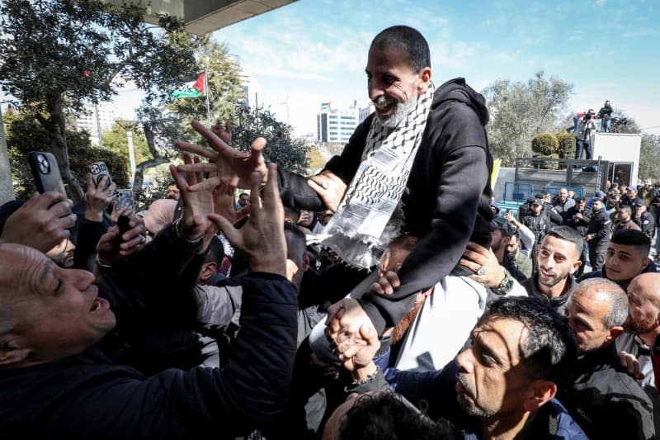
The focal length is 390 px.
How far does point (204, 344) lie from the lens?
2703mm

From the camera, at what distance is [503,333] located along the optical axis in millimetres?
1717

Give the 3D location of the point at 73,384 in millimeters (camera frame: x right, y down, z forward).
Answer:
(-751, 480, 1143)

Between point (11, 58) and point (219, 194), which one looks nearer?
point (219, 194)

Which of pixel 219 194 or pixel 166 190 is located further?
pixel 166 190

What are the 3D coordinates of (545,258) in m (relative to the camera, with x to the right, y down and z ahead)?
(2.05, 0.37, 3.71)

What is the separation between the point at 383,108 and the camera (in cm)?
166

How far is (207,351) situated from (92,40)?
6.58 meters

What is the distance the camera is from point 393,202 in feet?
5.40

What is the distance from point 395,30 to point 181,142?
964mm

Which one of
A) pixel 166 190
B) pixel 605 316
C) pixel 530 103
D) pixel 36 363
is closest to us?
pixel 36 363

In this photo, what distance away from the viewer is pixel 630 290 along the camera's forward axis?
105 inches

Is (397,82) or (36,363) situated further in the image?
(397,82)

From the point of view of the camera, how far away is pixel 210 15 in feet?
25.6

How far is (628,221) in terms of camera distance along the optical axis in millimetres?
7441

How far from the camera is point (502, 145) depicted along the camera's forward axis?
2711 centimetres

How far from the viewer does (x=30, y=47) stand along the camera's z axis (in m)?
5.93

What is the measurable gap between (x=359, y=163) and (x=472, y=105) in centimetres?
64

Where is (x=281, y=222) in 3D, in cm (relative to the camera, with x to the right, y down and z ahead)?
(-15, 1, 120)

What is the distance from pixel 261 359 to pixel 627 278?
13.6 feet

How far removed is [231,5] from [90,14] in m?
2.37

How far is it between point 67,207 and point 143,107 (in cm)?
840

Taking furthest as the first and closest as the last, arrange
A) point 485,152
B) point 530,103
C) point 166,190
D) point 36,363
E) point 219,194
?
point 530,103
point 166,190
point 219,194
point 485,152
point 36,363
